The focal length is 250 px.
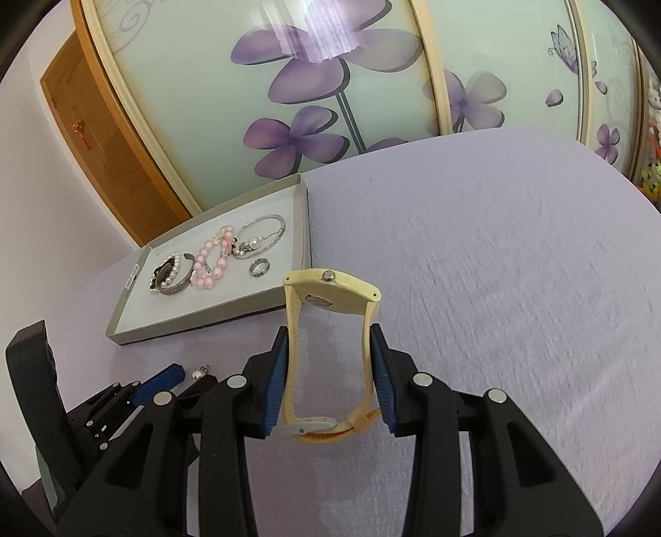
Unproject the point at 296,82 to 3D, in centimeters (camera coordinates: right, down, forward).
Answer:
(-8.7, -47.3, 52.0)

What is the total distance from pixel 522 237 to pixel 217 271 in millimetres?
310

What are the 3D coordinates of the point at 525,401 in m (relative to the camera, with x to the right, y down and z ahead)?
(0.116, 0.079, 0.102)

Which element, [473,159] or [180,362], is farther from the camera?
[473,159]

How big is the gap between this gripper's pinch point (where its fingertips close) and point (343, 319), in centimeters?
5.8

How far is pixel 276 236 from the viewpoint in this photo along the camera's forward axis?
276 millimetres

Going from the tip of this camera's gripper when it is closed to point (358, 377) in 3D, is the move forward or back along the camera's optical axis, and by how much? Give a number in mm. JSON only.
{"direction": "forward", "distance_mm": 24}

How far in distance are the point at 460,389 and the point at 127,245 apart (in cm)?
211.5

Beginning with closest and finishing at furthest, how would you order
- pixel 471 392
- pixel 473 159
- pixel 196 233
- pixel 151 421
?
pixel 151 421 → pixel 471 392 → pixel 473 159 → pixel 196 233

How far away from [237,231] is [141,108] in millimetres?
610

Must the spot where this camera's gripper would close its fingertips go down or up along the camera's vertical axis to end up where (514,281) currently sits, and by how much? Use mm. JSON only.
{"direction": "up", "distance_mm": 26}

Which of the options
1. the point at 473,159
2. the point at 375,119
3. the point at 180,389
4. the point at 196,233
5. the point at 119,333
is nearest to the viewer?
the point at 180,389

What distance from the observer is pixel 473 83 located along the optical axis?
0.54m

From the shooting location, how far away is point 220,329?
0.710ft

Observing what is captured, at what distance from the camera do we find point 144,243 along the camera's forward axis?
1520 millimetres

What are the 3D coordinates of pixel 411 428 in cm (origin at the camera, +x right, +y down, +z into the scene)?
(2.5, 4.9, 6.4)

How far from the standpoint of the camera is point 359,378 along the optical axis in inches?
5.98

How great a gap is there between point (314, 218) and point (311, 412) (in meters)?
0.20

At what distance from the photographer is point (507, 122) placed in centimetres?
62.8

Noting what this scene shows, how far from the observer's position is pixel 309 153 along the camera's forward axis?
2.210 feet

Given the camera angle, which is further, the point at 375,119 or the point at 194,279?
the point at 375,119

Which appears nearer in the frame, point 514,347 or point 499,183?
point 514,347

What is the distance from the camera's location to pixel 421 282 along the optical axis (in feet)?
0.61

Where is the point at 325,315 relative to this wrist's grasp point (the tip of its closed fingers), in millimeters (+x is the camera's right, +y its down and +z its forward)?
(-5, 0, 64)

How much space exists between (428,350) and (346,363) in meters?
0.06

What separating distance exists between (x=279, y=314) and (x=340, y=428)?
0.381 feet

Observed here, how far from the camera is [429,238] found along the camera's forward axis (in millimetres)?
211
